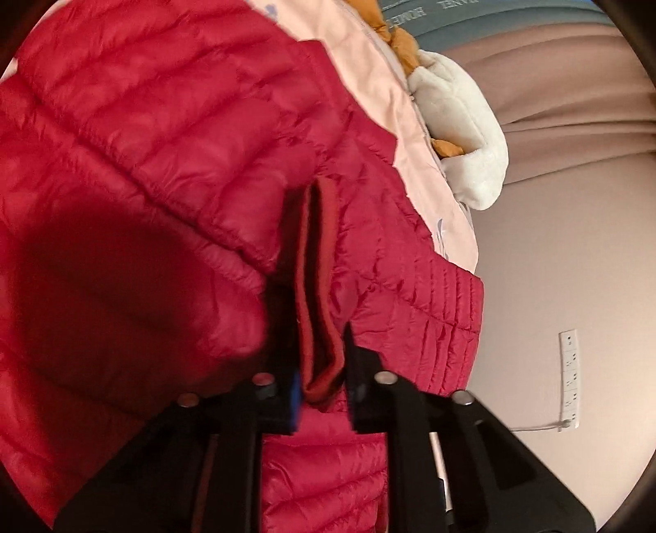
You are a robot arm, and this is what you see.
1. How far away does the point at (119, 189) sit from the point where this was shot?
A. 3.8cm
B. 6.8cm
B. 6.8cm
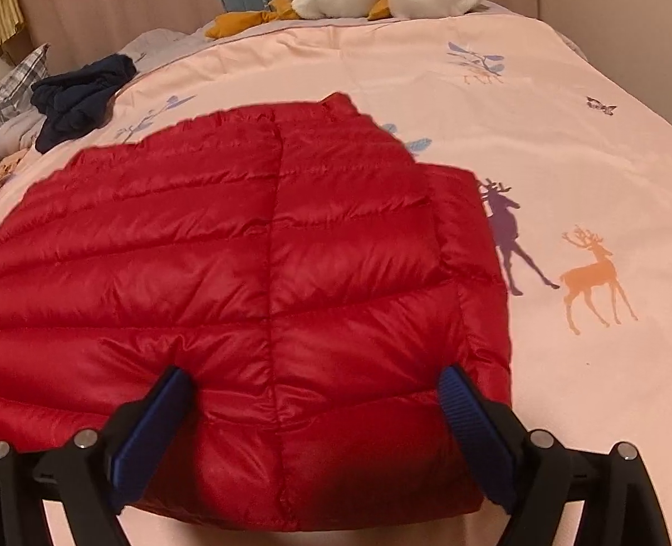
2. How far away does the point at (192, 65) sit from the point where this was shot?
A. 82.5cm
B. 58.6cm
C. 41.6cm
B. 58.6cm
